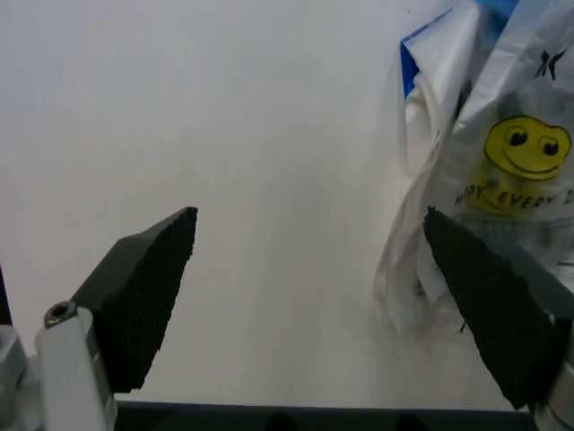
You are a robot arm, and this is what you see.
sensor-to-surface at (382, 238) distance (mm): 455
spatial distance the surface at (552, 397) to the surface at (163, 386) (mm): 542
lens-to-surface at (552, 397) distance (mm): 74
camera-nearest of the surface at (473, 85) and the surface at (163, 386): surface at (473, 85)
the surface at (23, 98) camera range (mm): 417
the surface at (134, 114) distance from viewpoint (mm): 423
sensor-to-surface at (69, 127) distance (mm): 426
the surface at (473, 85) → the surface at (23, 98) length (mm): 623
